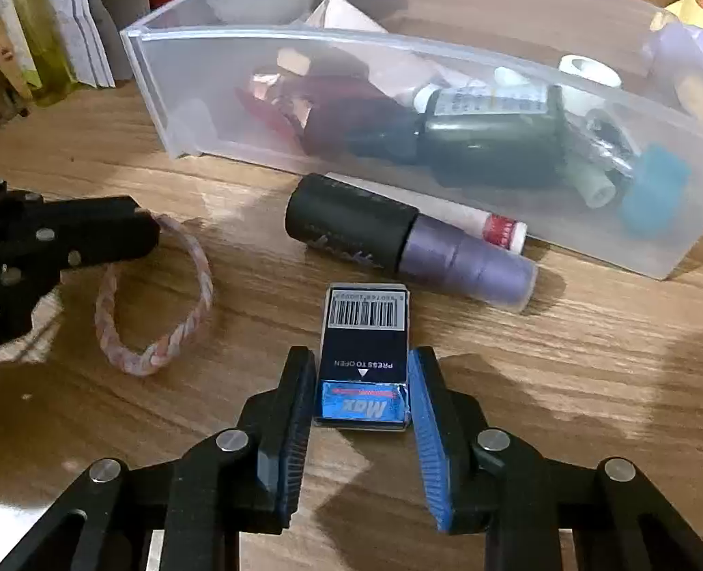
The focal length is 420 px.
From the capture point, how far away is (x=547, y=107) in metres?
0.11

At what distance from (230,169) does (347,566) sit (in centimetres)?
17.8

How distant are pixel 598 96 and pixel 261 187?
14.6 cm

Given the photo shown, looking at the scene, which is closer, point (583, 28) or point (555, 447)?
point (555, 447)

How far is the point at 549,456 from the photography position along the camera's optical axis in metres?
0.11

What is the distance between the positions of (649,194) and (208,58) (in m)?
0.17

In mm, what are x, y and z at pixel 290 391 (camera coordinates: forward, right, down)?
(95, -14, 24)

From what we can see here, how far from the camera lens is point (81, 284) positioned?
0.16 meters

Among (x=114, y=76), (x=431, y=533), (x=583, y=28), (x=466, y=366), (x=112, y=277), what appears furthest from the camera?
(x=114, y=76)

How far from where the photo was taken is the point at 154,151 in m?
0.21

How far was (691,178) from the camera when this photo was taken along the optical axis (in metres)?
0.10

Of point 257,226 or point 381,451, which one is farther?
point 257,226

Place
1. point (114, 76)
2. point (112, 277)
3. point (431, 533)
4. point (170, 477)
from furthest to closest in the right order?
point (114, 76), point (112, 277), point (431, 533), point (170, 477)

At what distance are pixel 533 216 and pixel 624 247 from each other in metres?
0.04

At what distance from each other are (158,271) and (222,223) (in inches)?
1.40

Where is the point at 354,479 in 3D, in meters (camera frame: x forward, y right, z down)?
(0.115, 0.001, 0.057)

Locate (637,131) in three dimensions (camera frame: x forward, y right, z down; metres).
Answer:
(0.100, 0.086, -0.045)

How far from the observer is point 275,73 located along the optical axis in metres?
0.14

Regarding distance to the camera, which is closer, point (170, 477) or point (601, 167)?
point (170, 477)

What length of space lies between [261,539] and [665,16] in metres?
0.32

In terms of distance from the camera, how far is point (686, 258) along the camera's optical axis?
0.15 m

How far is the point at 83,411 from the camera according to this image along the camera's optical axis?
129mm

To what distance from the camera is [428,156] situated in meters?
0.15
